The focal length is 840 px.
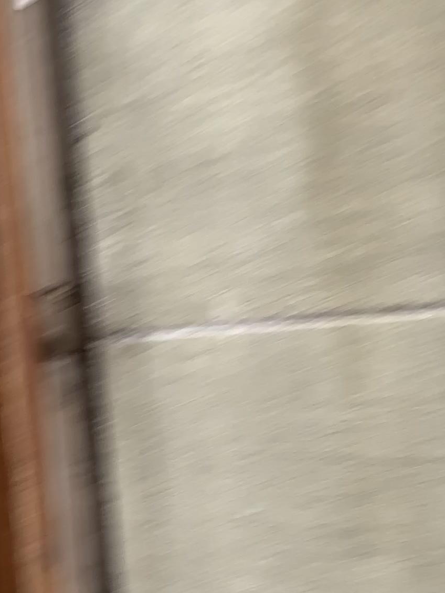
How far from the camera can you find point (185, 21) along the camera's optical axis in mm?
892

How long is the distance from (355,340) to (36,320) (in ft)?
1.32

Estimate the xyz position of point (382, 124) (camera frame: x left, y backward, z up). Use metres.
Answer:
(-0.15, -0.80, 0.16)

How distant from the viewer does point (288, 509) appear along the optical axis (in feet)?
2.78

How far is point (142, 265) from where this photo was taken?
92 centimetres

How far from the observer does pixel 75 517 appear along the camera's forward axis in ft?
3.34

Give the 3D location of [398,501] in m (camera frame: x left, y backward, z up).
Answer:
(-0.17, -0.80, -0.20)

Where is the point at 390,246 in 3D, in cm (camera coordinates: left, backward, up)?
(-16, -80, 5)

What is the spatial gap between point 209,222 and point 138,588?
417 mm

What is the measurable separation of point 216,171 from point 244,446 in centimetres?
29

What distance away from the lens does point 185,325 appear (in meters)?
0.90

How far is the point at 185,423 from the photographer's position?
0.90 metres

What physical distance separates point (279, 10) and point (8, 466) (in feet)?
1.90

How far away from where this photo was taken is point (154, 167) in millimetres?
911

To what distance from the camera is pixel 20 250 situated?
1.00 metres

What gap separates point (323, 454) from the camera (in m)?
0.83

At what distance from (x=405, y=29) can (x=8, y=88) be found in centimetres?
48
